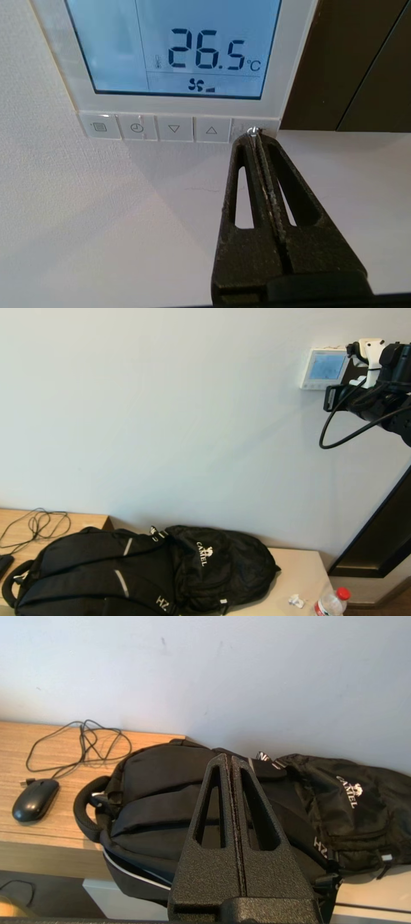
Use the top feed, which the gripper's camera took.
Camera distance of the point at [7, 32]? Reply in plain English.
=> The camera depth at the point at [7, 32] is 11.5 cm.
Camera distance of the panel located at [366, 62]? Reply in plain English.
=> The camera depth at the panel located at [366, 62] is 10.2 cm.
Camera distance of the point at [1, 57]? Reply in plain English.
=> The camera depth at the point at [1, 57] is 12.3 cm.
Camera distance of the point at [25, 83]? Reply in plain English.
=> The camera depth at the point at [25, 83] is 13.2 cm.
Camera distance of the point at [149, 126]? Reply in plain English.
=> The camera depth at the point at [149, 126] is 12.4 cm.
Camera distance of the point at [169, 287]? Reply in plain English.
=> The camera depth at the point at [169, 287] is 33.9 cm.
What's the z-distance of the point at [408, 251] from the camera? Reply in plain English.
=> The point at [408, 251] sits 27.4 cm from the camera.
